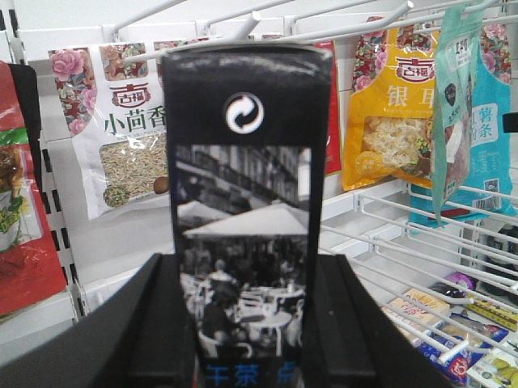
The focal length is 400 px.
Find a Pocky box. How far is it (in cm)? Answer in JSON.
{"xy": [247, 105], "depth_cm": 7.7}
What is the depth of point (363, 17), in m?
0.619
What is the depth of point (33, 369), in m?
0.062
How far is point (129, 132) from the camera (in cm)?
43.2
